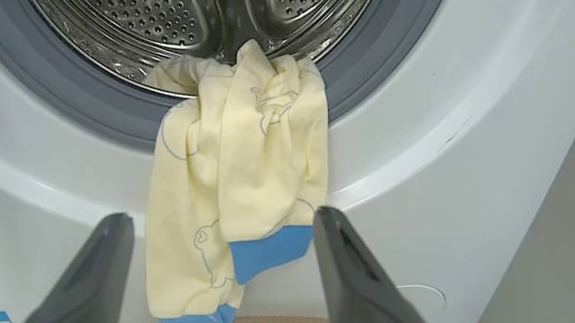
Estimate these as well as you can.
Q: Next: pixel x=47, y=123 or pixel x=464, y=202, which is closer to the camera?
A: pixel x=47, y=123
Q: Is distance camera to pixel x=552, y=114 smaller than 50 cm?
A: yes
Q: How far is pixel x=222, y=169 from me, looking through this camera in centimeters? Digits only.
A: 34
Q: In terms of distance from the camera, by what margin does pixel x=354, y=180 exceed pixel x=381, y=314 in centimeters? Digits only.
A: 31
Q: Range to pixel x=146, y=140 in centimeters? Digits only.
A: 34
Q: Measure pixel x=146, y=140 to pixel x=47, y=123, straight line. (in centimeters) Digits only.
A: 7
